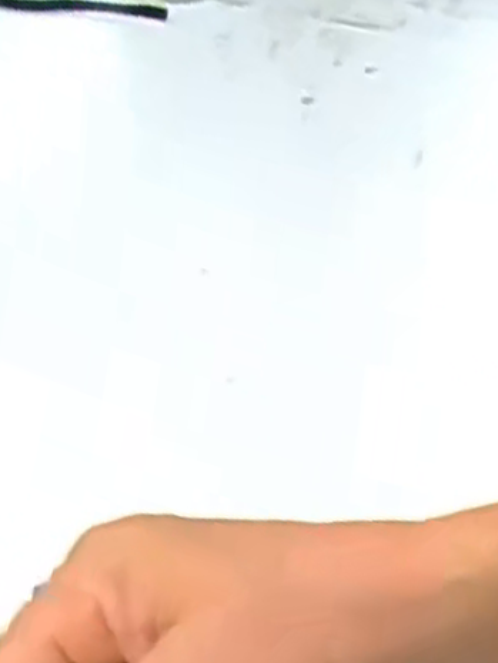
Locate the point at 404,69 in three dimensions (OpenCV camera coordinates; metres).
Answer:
(0.082, -0.135, 0.577)

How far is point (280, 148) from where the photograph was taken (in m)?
0.535

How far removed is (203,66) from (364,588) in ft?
1.329

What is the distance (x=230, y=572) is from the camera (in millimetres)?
227

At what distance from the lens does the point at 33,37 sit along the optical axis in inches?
23.95

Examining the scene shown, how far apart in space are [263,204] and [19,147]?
13.4 cm

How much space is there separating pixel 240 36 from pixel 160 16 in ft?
0.160

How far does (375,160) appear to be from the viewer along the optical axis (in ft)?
1.729

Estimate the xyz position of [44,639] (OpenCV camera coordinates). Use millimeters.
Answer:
(-47, 71, 235)

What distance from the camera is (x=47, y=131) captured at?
0.553 meters

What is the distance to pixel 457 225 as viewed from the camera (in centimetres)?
50.2

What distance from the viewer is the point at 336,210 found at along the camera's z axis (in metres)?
0.505

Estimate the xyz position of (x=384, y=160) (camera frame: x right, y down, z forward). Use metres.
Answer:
(0.066, -0.082, 0.528)

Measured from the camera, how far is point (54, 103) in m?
0.564

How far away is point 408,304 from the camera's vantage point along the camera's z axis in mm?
479
